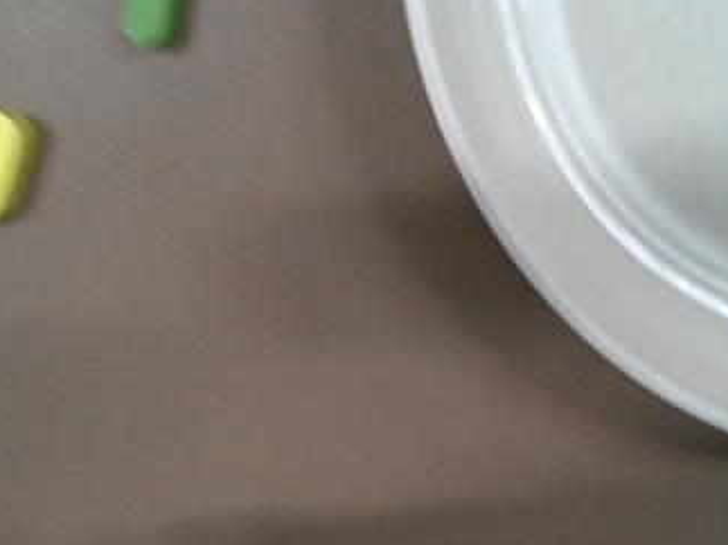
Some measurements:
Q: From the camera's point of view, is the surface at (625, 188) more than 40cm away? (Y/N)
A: N
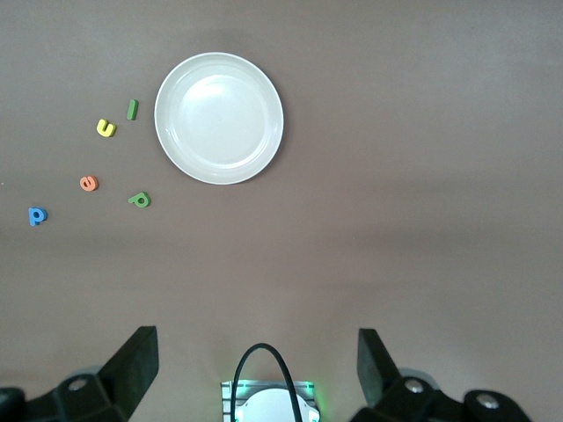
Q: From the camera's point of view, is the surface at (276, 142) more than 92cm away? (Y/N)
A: N
